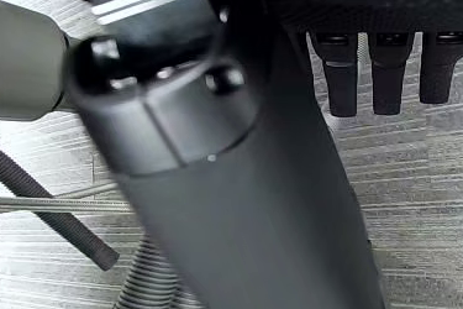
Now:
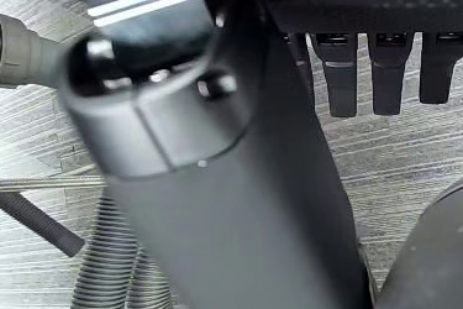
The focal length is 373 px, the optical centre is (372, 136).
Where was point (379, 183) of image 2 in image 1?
[412, 215]
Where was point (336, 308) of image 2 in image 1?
on the gripper
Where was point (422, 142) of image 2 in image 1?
out of view
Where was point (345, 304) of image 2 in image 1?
on the gripper
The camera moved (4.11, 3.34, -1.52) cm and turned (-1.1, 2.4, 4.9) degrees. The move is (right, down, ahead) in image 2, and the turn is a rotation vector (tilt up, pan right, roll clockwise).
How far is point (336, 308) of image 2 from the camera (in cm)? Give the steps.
Match in image 1: it moves with the camera, so can't triangulate
Depth ≈ 7.5 cm
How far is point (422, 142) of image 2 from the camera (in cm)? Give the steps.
Match in image 1: out of view, so can't triangulate
Depth ≈ 62.3 cm
